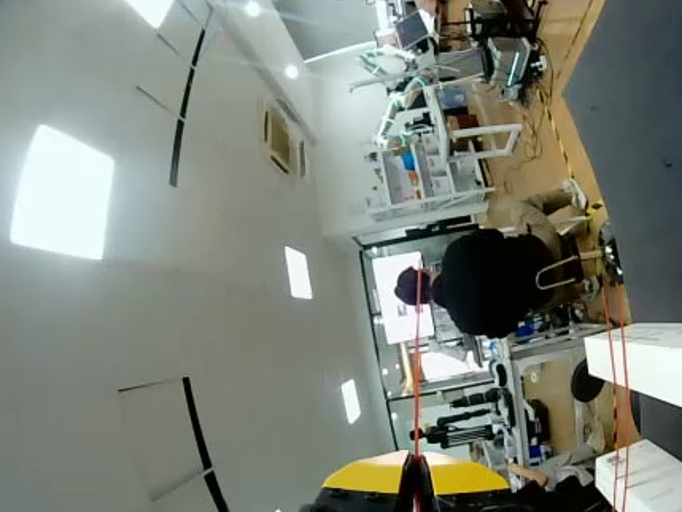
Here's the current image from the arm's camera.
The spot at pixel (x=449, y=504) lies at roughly 0.06 m from the camera.
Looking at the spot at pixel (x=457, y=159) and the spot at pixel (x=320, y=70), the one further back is the spot at pixel (x=320, y=70).
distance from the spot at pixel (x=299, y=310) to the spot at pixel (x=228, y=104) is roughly 2.38 m
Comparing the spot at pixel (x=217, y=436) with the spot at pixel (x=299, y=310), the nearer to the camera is the spot at pixel (x=217, y=436).
